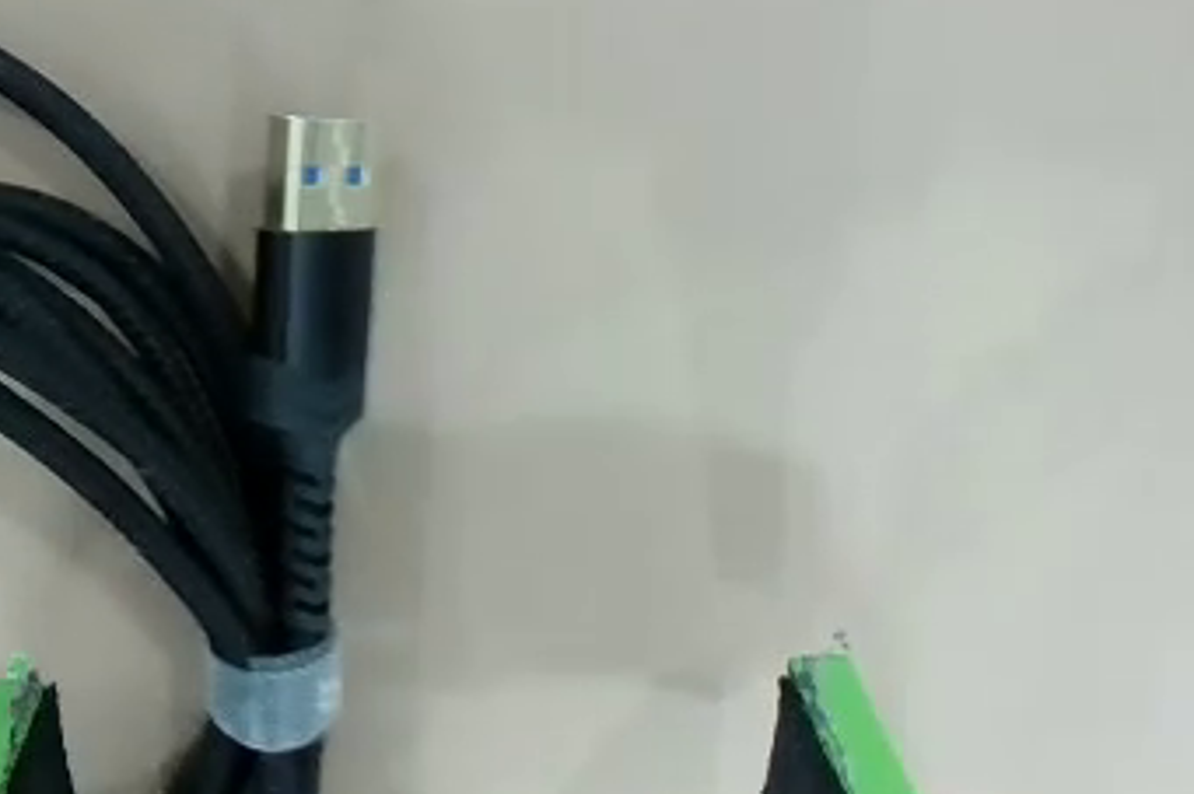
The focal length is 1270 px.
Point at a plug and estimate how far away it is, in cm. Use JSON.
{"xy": [316, 176], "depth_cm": 13.4}
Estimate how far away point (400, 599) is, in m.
0.16
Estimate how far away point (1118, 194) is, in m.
0.14
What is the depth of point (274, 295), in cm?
13.3
